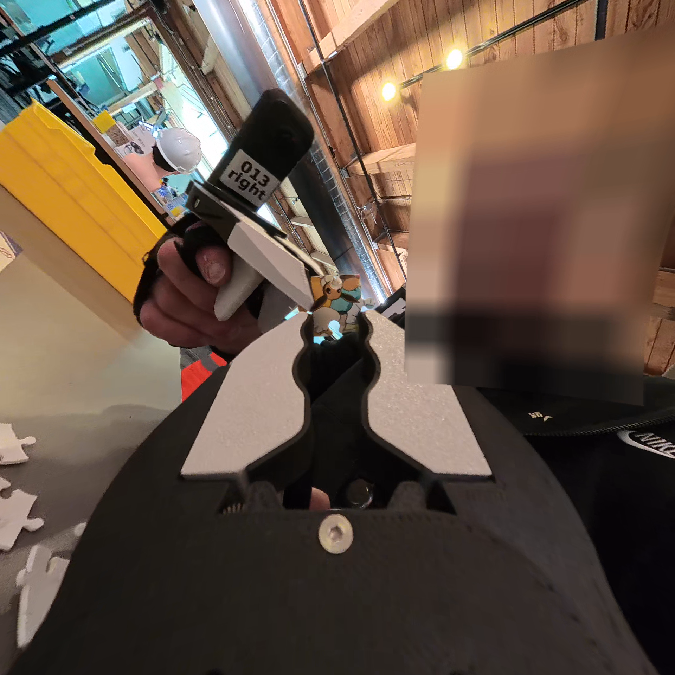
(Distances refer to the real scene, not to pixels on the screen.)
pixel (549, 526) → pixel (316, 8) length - 4.60 metres
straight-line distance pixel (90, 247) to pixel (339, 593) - 0.54 metres
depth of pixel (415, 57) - 2.64 metres
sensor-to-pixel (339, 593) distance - 0.04 metres
